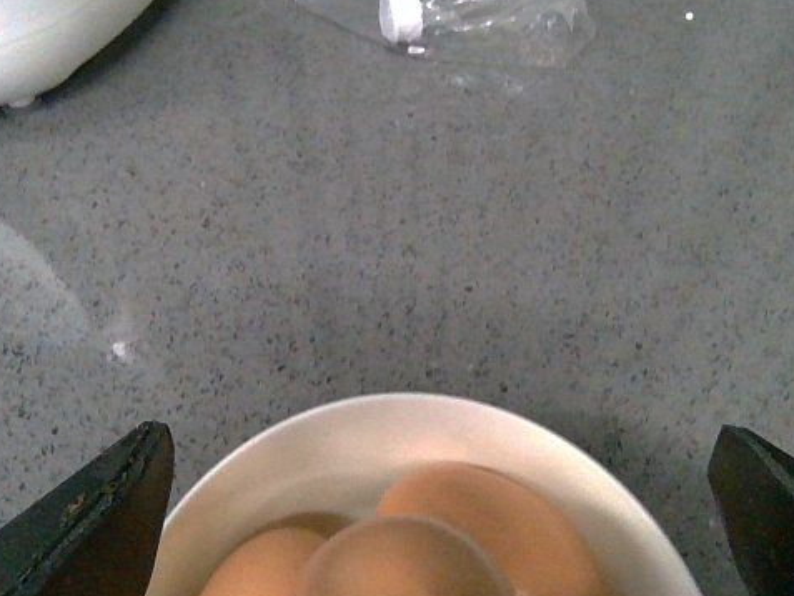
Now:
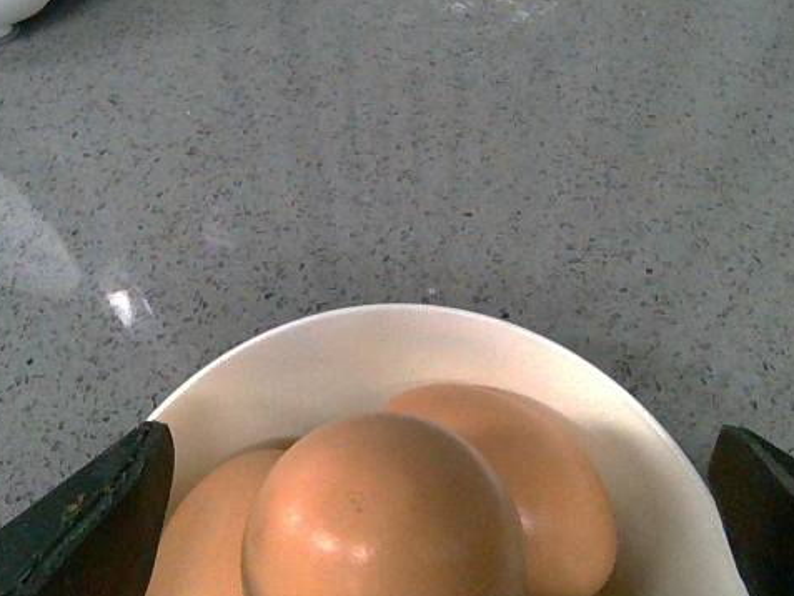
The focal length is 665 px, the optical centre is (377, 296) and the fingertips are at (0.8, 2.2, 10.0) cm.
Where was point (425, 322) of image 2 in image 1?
[431, 410]
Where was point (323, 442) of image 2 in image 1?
[348, 550]
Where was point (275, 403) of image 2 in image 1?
[287, 485]
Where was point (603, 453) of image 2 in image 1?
[596, 531]
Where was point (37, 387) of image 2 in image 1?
[62, 456]
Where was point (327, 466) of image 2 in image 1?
[354, 575]
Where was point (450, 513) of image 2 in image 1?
out of view
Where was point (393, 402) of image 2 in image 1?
[401, 485]
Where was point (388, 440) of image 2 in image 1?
[408, 551]
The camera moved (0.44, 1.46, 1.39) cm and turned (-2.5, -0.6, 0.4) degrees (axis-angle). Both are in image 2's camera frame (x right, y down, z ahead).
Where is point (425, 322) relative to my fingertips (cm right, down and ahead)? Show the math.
Same point in image 1: (431, 410)
Lens distortion: small
Without the rotation = (431, 410) rotated by (2.5, 0.6, -0.4) degrees = (438, 380)
Disparity in y = 380 - 322 = 58 px
Pixels from centre = 380 - 296 = 84 px
Depth = (focal length · move down - pixels from centre · move ahead) / disparity = (665 · 1.46 - 84 · 1.39) / 58 = (970.9 - 116.76) / 58 = 854.14 / 58 = 14.7 cm
Right of the camera = (x - centre x) · depth / focal length = (425 - 377) · 14.7 / 665 = 1.1 cm
Down from the camera = (y - centre y) · depth / focal length = (322 - 296) · 14.7 / 665 = 0.6 cm
From the fingertips = (right, down, depth) - fingertips = (1.1, 0.6, 14.7) - (0.8, 2.2, 10.0) = (0.3, -1.6, 4.7) cm
Between the fingers? no
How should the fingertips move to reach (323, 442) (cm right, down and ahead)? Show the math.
Same point in image 1: (348, 550)
Lens distortion: small
Without the rotation = (348, 550) rotated by (2.5, 0.6, -0.4) degrees = (357, 517)
Disparity in y = 517 - 442 = 75 px
Pixels from centre = 517 - 296 = 221 px
Depth = (focal length · move down - pixels from centre · move ahead) / disparity = (665 · 1.46 - 221 · 1.39) / 75 = (970.9 - 307.19) / 75 = 663.71 / 75 = 8.8 cm
Right of the camera = (x - centre x) · depth / focal length = (323 - 377) · 8.8 / 665 = -0.7 cm
Down from the camera = (y - centre y) · depth / focal length = (442 - 296) · 8.8 / 665 = 1.9 cm
From the fingertips = (right, down, depth) - fingertips = (-0.7, 1.9, 8.8) - (0.8, 2.2, 10.0) = (-1.5, -0.3, -1.2) cm
Between the fingers? yes
